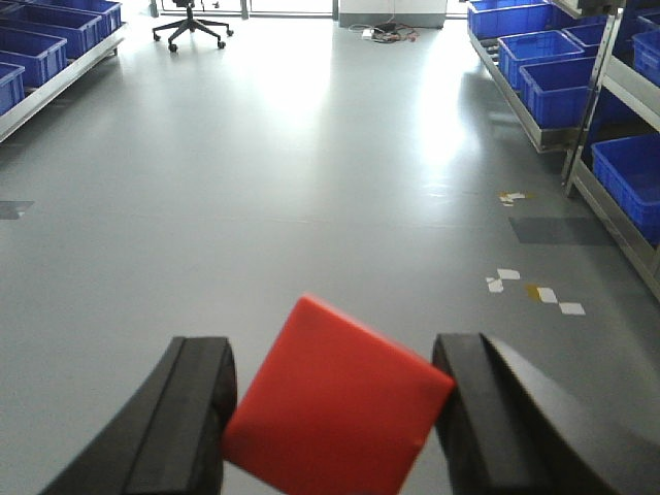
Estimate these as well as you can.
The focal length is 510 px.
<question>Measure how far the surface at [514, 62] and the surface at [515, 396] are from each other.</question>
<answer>~8.4 feet</answer>
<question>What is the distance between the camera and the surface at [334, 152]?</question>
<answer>Close to 8.0 feet.</answer>
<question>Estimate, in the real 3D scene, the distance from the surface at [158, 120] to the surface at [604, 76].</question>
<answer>About 6.9 feet apart.</answer>
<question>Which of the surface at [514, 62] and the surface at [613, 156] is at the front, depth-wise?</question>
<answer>I'd say the surface at [613, 156].</answer>
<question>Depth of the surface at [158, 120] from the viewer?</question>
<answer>It's 9.0 feet away.</answer>
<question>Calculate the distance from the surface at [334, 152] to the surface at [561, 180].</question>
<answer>Approximately 3.3 feet.</answer>
